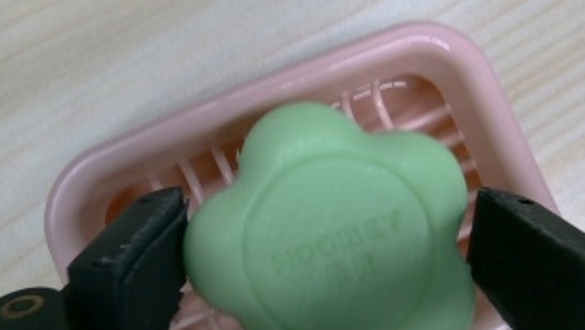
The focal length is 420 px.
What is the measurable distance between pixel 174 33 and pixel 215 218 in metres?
0.09

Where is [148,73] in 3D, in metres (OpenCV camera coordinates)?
(-0.047, -0.030, 0.137)

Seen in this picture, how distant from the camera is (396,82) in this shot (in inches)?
5.40

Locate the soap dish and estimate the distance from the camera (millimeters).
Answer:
[482, 82], 127 millimeters

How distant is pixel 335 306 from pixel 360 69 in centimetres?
8.1

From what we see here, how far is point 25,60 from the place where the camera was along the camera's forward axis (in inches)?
5.36

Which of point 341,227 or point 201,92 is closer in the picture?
point 341,227

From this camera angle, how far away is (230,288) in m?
0.08

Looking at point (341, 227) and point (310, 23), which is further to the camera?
point (310, 23)

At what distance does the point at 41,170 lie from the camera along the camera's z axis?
132mm

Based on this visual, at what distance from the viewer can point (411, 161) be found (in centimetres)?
7.7

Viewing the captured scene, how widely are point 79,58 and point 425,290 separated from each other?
0.13 m

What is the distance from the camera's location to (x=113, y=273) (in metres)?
0.06

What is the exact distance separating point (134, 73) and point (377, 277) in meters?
0.10

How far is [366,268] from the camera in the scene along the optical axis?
75 mm

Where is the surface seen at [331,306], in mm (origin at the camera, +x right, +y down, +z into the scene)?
(7, 26, 75)

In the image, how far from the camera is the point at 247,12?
0.460ft
